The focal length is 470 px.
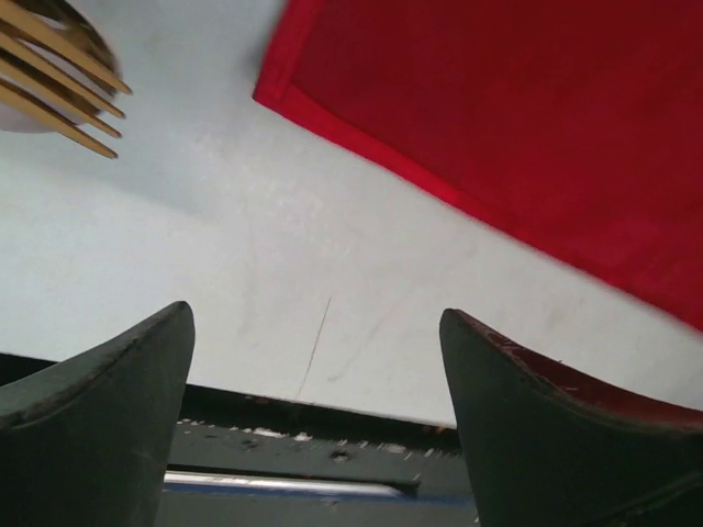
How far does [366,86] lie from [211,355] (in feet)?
0.45

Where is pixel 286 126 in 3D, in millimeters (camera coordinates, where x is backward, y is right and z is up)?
(-163, -23, 47)

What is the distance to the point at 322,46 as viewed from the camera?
0.15 meters

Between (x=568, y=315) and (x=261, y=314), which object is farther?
(x=568, y=315)

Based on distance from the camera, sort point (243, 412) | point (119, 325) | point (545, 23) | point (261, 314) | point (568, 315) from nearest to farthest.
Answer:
point (545, 23)
point (119, 325)
point (261, 314)
point (243, 412)
point (568, 315)

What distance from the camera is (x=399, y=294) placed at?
23.4 cm

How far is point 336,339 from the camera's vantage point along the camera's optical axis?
0.24 m

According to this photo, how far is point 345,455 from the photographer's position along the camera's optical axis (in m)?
0.31

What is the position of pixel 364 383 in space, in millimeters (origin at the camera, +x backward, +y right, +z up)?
(-272, 7, -69)

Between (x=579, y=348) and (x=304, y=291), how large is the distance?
20.9 cm

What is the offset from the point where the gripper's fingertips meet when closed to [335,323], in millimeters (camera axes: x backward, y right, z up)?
(-84, 4, -11)

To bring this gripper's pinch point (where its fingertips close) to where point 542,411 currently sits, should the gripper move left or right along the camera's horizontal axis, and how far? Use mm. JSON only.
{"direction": "right", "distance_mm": 44}

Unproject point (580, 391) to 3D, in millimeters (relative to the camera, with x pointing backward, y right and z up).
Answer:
(-86, 40, -23)

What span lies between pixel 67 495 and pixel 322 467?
0.858ft

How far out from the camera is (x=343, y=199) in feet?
0.62

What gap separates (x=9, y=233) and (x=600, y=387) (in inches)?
7.00

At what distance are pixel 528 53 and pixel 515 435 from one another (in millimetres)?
141

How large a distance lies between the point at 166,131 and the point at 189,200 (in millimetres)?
27

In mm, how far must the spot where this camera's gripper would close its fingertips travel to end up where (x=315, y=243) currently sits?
56

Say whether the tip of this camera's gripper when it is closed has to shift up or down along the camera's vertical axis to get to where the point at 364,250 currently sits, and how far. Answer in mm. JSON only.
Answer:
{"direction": "up", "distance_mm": 24}

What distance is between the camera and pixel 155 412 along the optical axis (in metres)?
0.11

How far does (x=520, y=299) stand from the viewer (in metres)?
0.27

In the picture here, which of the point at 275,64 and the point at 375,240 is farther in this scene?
the point at 375,240

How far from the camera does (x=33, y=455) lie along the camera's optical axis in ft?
0.21

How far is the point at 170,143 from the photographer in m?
0.15

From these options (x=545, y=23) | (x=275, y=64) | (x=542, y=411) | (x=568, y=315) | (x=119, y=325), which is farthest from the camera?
(x=568, y=315)

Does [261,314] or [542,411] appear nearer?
[542,411]
